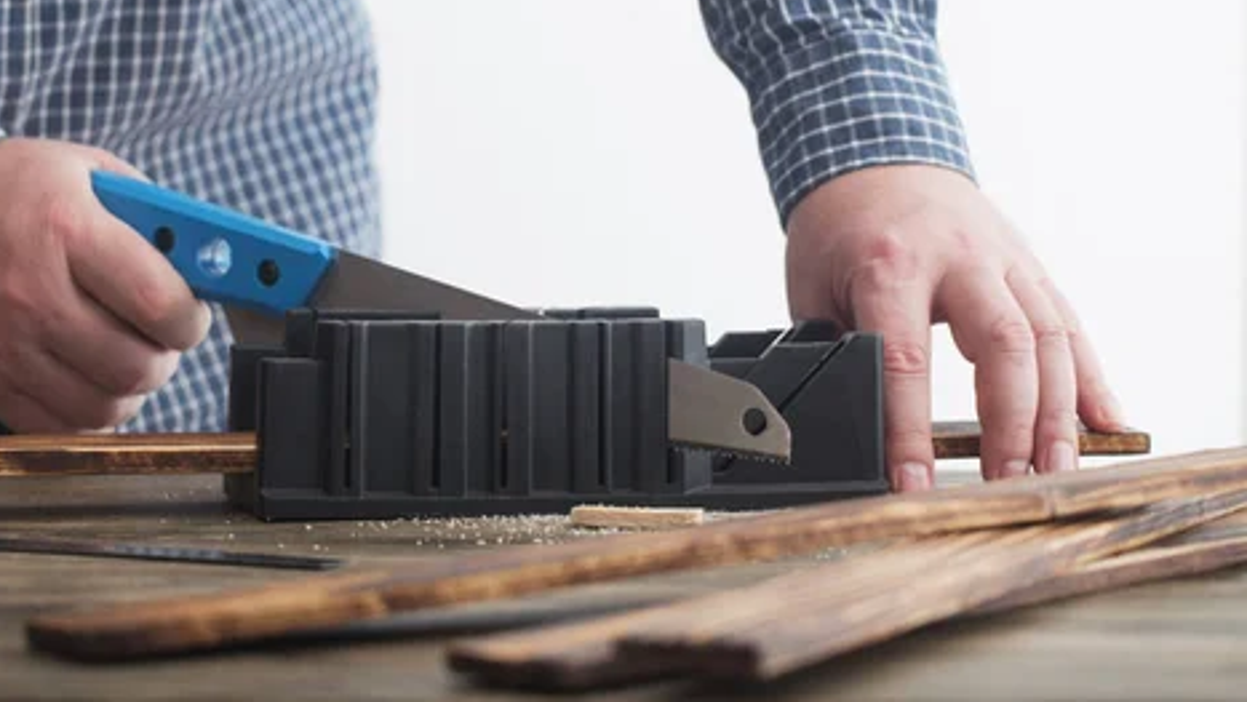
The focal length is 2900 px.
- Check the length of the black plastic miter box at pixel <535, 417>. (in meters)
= 0.3
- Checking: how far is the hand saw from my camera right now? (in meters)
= 1.3
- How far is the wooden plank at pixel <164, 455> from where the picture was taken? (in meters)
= 1.2
